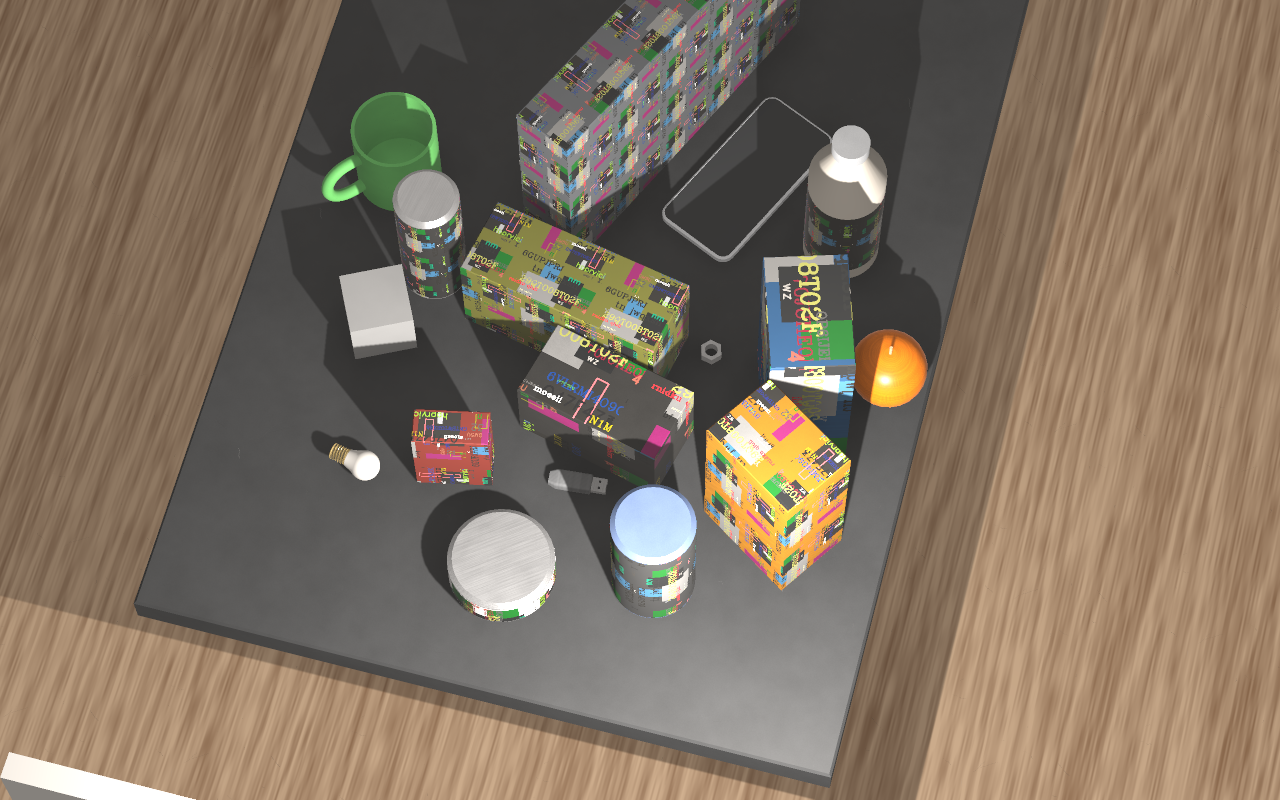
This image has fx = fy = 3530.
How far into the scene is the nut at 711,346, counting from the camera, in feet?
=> The distance from the camera to the nut at 711,346 comes out to 9.4 ft.
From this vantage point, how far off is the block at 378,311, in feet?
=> By my estimate, the block at 378,311 is 9.3 ft from the camera.
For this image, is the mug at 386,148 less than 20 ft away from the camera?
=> yep
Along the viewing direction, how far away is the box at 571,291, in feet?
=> From the lens, the box at 571,291 is about 9.2 ft away.
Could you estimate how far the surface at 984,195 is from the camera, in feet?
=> The camera is separated from the surface at 984,195 by 12.5 ft.
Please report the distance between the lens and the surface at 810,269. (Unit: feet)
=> By my estimate, the surface at 810,269 is 8.9 ft from the camera.
